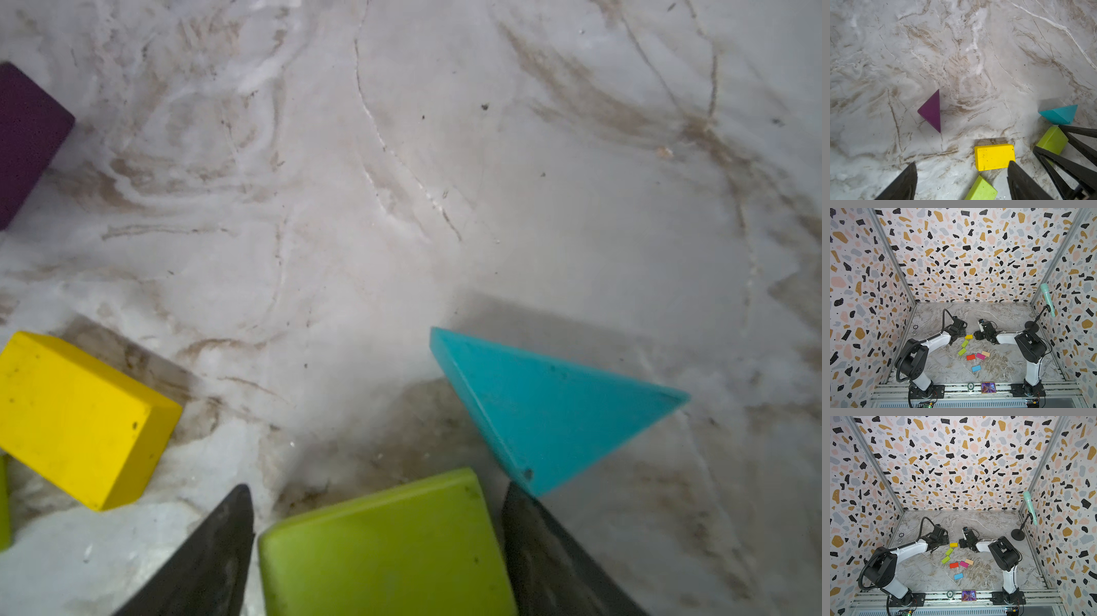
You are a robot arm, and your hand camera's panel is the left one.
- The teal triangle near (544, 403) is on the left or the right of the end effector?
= right
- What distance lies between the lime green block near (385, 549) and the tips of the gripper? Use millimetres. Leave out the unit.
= 13
